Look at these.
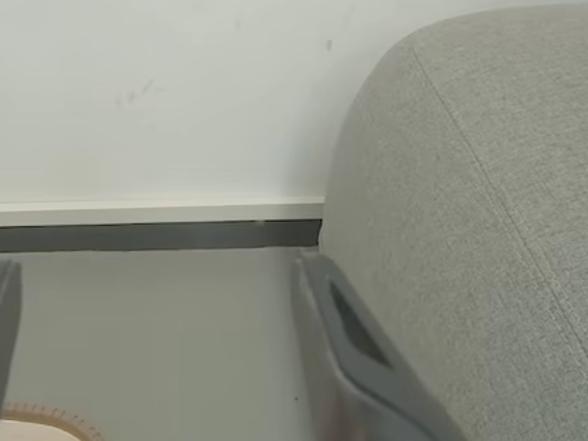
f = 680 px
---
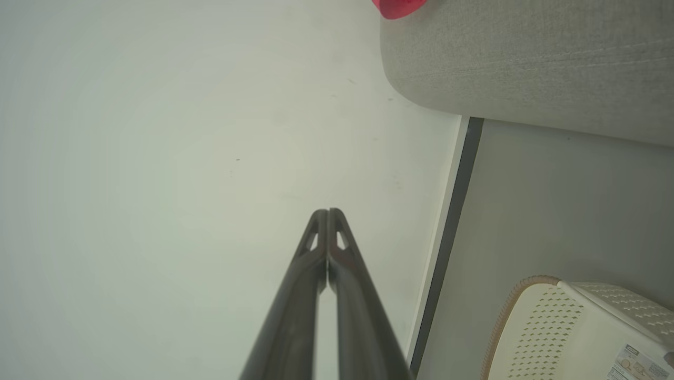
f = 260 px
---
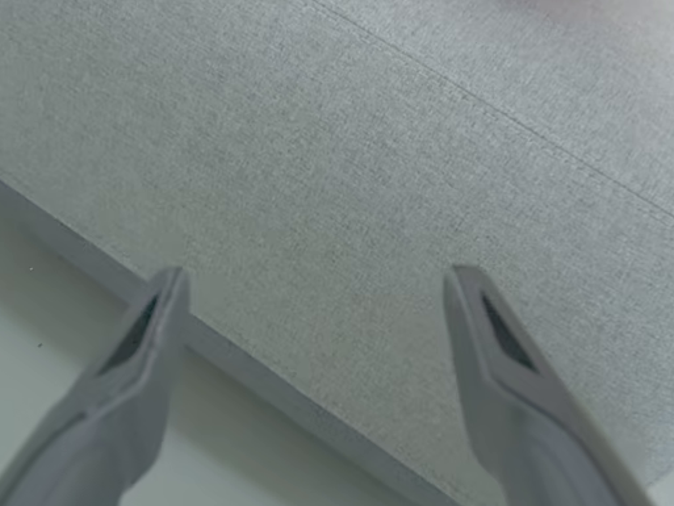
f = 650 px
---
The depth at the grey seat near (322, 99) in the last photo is 31.4 cm.
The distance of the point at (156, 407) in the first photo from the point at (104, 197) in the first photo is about 23.8 cm.
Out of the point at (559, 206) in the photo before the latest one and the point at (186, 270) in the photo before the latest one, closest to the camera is the point at (559, 206) in the photo before the latest one.
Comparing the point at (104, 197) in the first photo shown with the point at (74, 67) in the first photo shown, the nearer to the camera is the point at (74, 67) in the first photo shown.
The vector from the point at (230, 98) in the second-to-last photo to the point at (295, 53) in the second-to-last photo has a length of 16.0 cm.
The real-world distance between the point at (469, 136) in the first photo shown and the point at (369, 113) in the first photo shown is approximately 12.3 cm.
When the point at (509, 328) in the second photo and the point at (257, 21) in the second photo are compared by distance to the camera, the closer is the point at (509, 328) in the second photo.
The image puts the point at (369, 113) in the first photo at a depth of 52.9 cm.
